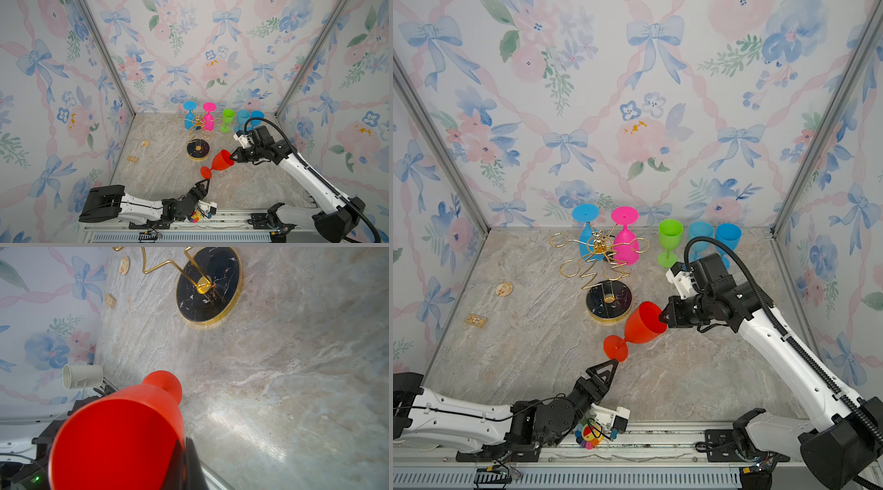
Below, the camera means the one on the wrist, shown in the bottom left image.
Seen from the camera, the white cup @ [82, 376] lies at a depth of 524 mm.
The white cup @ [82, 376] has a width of 86 mm.
